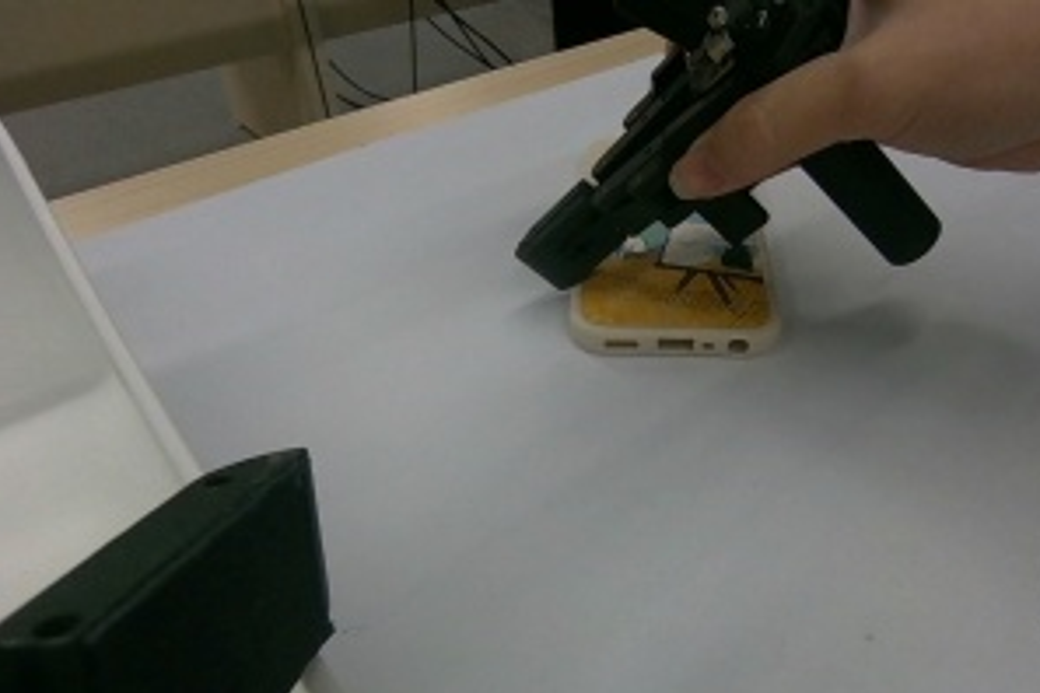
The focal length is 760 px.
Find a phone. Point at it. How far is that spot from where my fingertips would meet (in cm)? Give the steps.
Where the fingertips would meet: at (688, 471), depth: about 11.4 cm
Phone: at (674, 299), depth: about 29.4 cm
Ahead = object depth - fingertip depth = 29.4 - 11.4 = 18.0 cm
Right of the fingertips: about 1.0 cm
Down from the fingertips: about -5.5 cm
Straight-line distance = sqrt(ahead^2 + right^2 + down^2) = sqrt(18.0^2 + 1.0^2 + (-5.5)^2) = 18.8 cm
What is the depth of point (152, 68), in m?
1.394
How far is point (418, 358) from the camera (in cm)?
28.6
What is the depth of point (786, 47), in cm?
22.0
